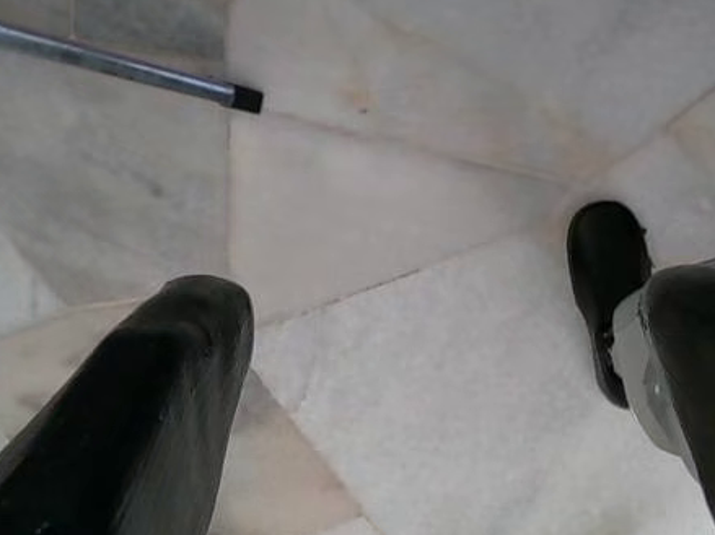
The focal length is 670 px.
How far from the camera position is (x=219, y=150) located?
26.14 inches

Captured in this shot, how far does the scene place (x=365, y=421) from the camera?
673 mm

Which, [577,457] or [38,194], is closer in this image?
[577,457]

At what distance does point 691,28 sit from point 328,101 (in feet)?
1.092

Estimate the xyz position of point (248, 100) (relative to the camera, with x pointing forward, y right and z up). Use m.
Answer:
(0.638, -0.101, 0.158)

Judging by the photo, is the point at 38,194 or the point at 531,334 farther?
the point at 38,194

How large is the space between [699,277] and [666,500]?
0.613 metres

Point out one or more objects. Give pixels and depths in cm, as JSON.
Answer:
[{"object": "thin metal rod", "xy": [65, 46], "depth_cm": 68.4}]

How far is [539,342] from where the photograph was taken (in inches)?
24.57

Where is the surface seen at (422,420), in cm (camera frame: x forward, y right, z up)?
(66.0, 6.6, -15.3)

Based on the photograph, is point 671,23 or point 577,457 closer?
point 671,23

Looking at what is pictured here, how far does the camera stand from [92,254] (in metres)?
0.716

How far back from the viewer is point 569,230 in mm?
606

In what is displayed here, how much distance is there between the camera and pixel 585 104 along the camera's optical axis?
1.931 ft

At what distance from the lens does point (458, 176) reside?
2.032 ft

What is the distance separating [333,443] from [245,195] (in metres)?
0.265

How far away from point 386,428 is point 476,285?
0.564 ft

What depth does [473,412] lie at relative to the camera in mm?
647
